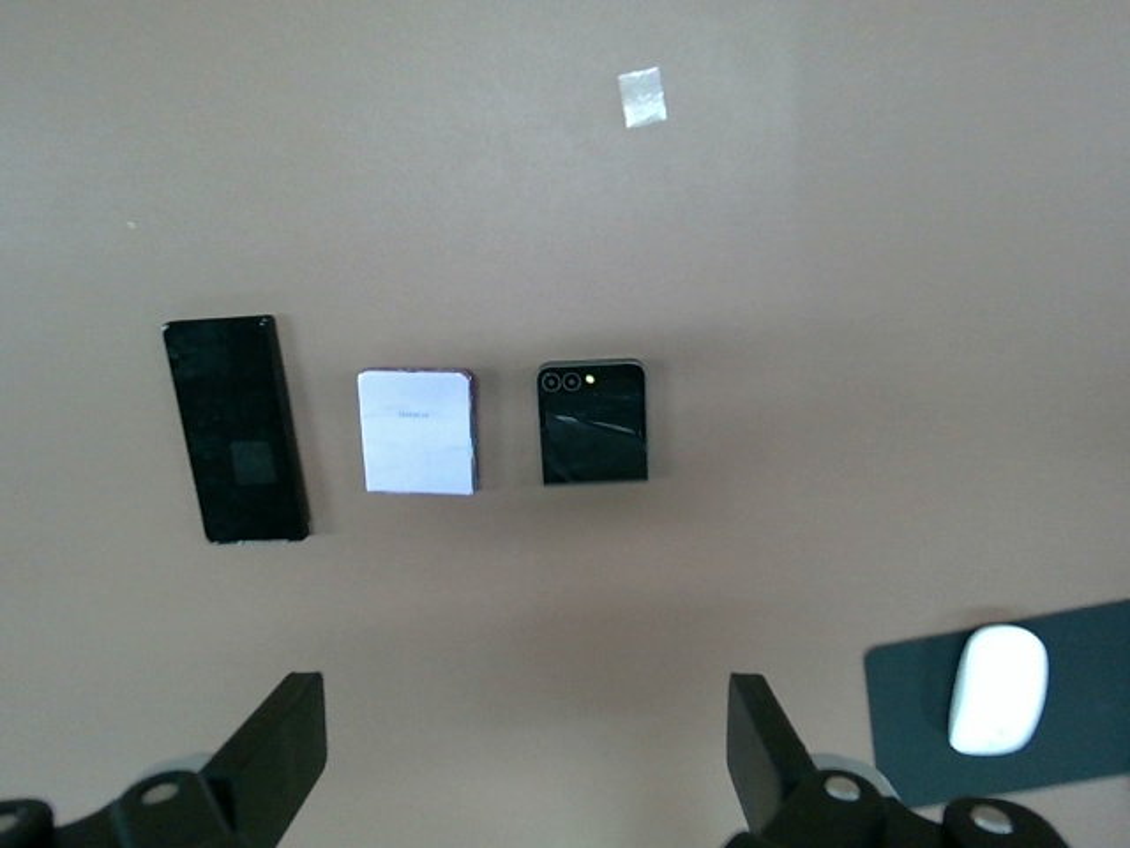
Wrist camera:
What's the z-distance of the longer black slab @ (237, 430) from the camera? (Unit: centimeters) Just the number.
46.1
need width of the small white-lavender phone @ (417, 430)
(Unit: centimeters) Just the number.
7.7
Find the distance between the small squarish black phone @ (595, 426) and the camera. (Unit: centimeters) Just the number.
45.9
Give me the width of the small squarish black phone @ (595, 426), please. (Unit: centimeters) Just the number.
7.1
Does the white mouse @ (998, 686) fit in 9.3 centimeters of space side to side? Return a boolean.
True
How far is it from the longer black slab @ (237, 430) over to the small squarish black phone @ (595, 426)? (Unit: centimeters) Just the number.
24.2
